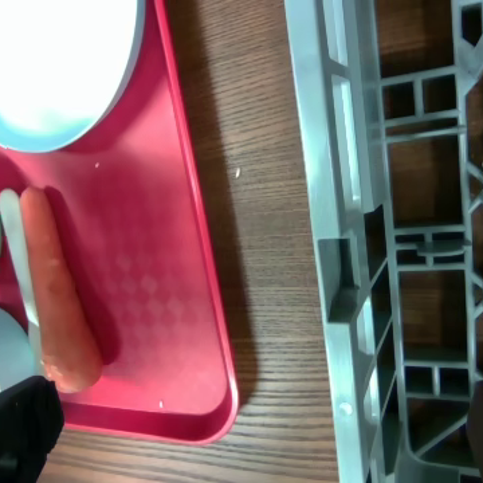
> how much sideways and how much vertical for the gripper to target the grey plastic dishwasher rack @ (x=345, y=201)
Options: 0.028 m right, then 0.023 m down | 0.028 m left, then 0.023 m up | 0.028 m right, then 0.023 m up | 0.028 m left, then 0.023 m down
0.028 m right, then 0.023 m up
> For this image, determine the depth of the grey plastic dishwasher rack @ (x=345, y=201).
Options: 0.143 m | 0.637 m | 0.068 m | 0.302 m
0.143 m
